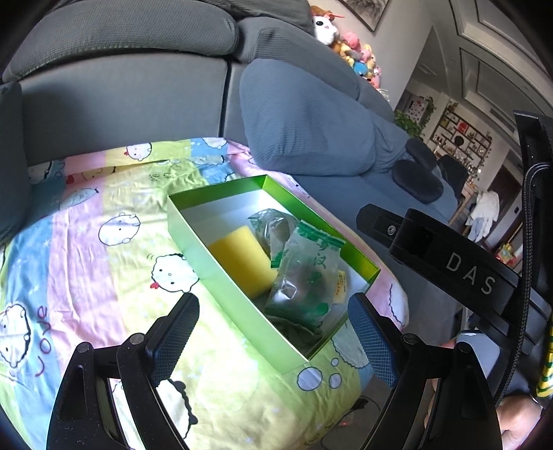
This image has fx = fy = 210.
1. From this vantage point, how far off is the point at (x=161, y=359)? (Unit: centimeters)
6.5 centimeters
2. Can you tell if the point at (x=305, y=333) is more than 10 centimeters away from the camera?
Yep
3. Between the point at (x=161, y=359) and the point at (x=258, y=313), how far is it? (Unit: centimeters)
12.5 centimeters
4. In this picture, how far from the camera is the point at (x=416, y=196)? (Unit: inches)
42.2 inches
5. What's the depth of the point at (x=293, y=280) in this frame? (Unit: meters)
0.204 meters
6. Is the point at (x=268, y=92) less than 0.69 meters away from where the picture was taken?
Yep
